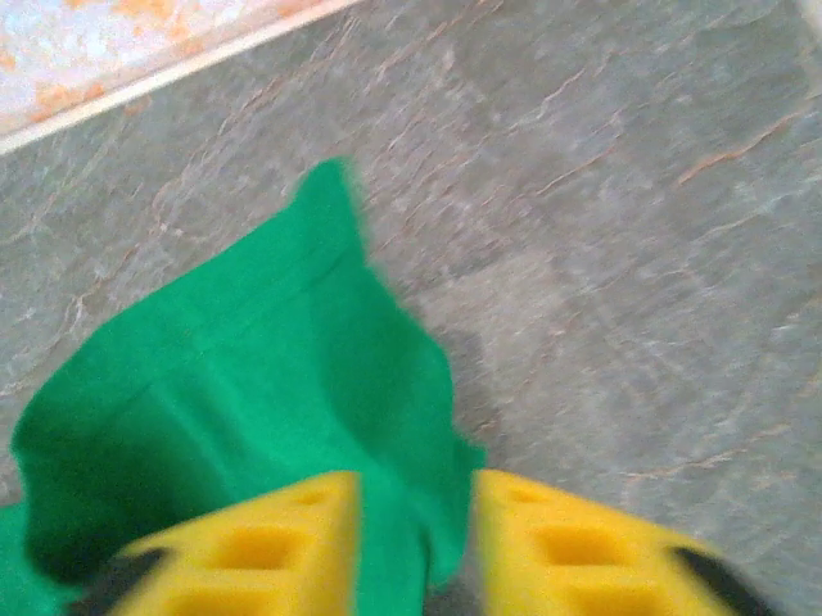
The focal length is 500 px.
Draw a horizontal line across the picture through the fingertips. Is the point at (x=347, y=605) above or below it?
below
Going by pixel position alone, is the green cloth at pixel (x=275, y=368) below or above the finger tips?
above
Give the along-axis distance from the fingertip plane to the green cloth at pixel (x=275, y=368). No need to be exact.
4 in
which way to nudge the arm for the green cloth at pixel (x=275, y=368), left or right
left
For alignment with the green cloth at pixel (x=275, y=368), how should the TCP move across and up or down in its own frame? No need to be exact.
left: 2 in / down: 2 in
